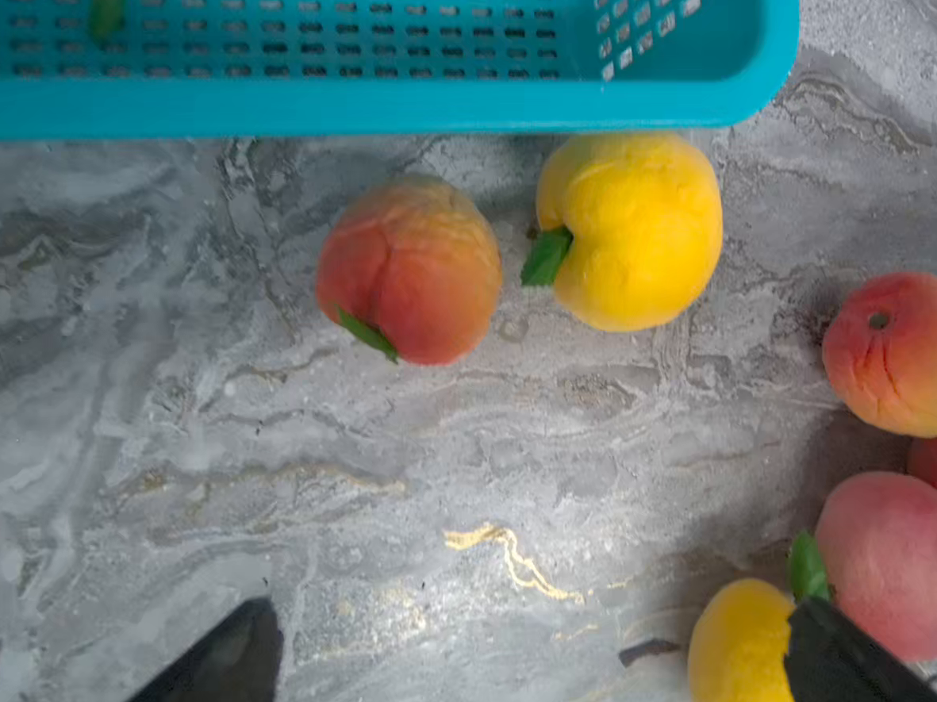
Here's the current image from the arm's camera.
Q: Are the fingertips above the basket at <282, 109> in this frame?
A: no
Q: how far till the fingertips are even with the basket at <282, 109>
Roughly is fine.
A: 8 cm
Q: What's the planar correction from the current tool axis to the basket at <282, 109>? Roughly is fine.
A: left by 6 cm / up by 7 cm
